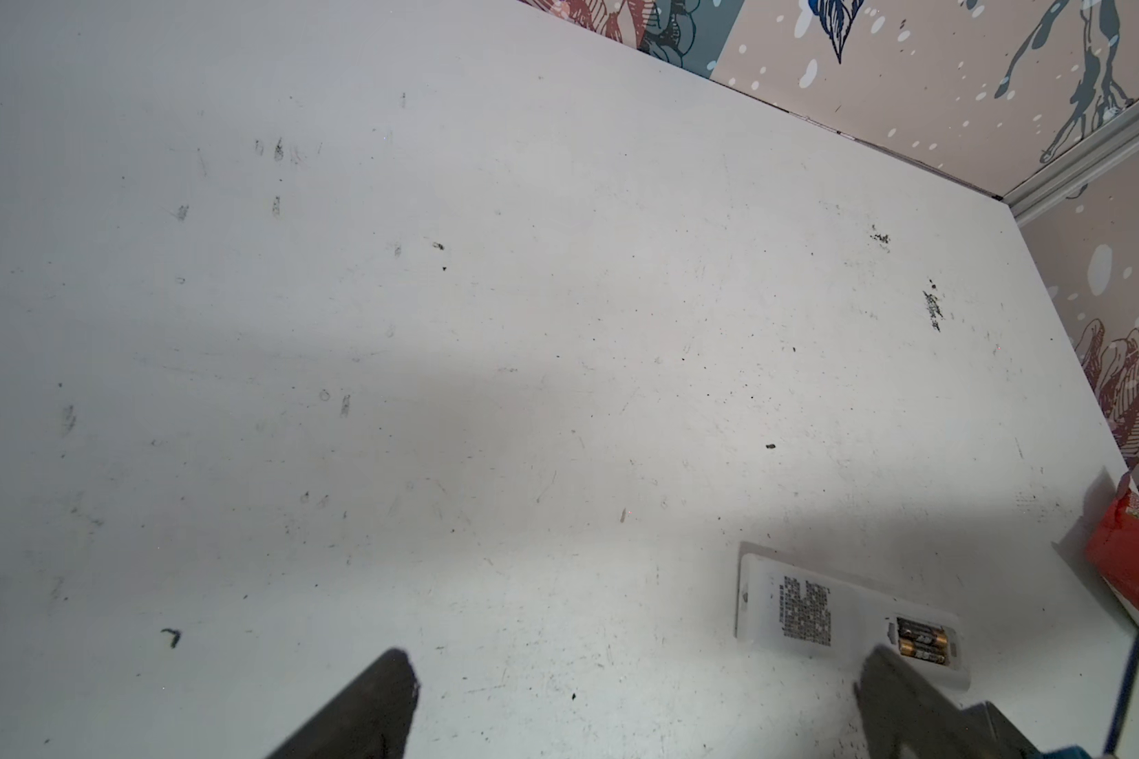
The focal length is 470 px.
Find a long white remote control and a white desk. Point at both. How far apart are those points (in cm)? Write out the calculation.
Long white remote control: at (793, 607), depth ≈ 28.0 cm
White desk: at (477, 358), depth ≈ 27.3 cm
Offset in the image plane ≈ 23.4 cm
Depth offset = 28.0 - 27.3 = 0.7 cm
Straight-line distance = sqrt(offset in the image plane^2 + depth offset^2) = sqrt(23.4^2 + 0.7^2) = 23.4 cm
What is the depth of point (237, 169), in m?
0.255
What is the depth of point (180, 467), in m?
0.201
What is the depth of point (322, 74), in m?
0.298
